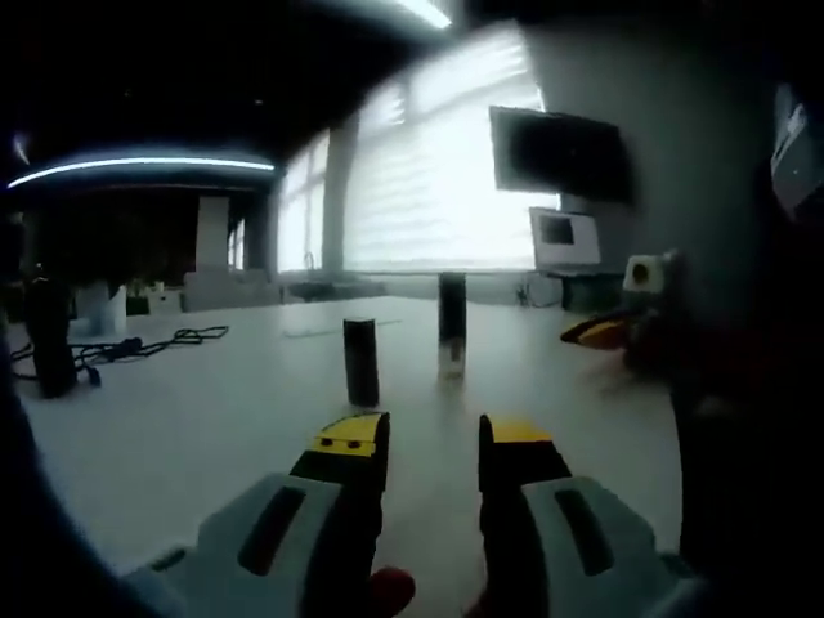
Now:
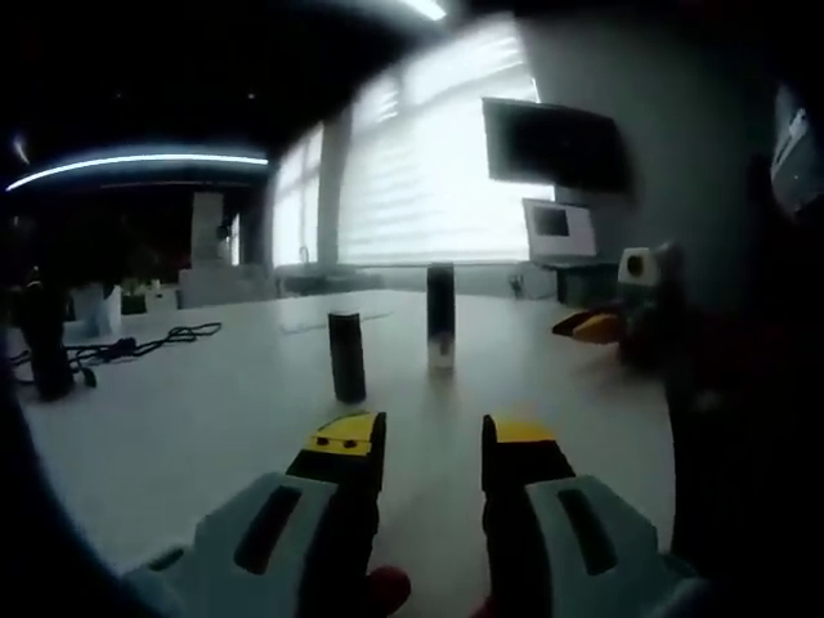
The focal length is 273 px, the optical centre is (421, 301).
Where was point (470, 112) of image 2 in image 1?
[477, 120]
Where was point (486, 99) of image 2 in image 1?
[492, 108]
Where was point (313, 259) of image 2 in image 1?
[318, 265]
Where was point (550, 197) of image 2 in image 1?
[555, 206]
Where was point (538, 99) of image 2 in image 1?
[544, 108]
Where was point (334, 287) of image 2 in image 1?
[337, 294]
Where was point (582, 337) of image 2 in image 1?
[588, 344]
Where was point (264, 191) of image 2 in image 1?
[270, 196]
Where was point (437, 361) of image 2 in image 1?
[448, 366]
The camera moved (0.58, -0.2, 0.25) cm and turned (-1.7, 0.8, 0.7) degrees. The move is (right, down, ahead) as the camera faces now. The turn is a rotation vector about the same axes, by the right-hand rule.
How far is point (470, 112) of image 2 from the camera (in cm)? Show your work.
Same point in image 1: (477, 120)
Lens distortion: too large to triangulate
Estimated depth ~ 138.6 cm
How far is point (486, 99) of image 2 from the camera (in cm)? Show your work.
Same point in image 1: (492, 108)
Lens distortion: too large to triangulate
Estimated depth ~ 83.0 cm
